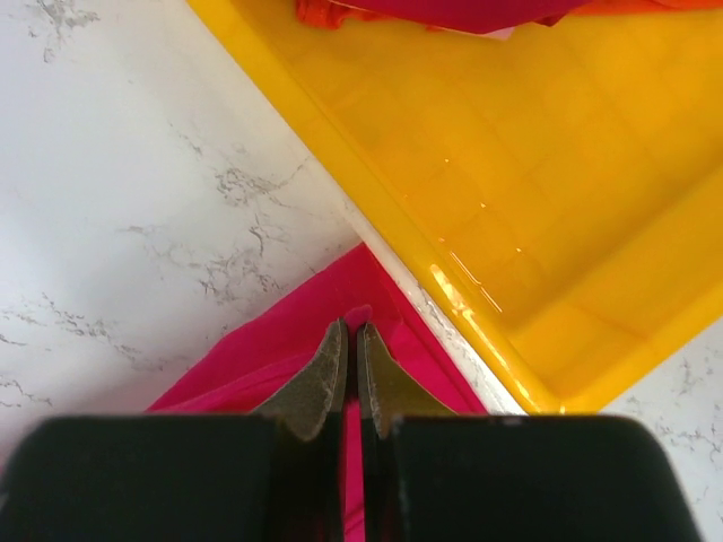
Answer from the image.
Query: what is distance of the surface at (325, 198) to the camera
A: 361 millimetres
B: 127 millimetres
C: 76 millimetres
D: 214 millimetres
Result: D
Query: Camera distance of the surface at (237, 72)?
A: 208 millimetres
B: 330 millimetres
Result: A
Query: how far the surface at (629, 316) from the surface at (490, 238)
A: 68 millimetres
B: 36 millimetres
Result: A
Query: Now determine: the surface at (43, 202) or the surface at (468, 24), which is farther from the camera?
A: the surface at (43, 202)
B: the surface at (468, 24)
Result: A
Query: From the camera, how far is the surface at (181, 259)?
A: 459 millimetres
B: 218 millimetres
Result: B
